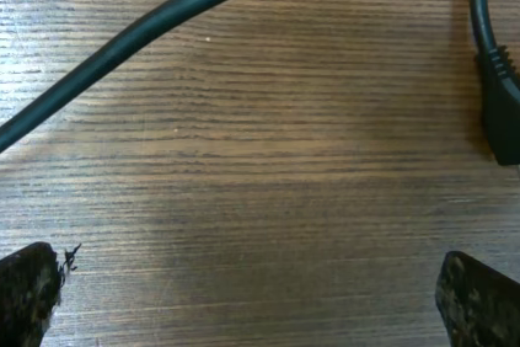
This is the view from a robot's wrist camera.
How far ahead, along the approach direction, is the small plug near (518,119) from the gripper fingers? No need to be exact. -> about 2 in
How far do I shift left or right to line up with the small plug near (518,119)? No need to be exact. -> 4 in right
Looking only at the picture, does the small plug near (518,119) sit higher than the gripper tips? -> yes
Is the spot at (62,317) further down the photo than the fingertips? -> yes
